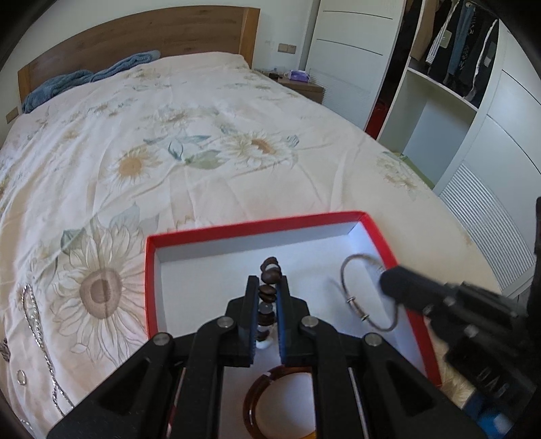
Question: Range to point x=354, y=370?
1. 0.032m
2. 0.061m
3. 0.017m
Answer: 2

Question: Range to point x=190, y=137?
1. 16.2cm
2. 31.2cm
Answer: 2

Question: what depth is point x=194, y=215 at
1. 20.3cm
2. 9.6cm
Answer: 1

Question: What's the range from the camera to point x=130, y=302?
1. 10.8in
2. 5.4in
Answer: 2

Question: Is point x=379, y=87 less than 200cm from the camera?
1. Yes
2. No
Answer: 1

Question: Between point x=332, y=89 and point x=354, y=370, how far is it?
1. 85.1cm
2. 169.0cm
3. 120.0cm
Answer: 2

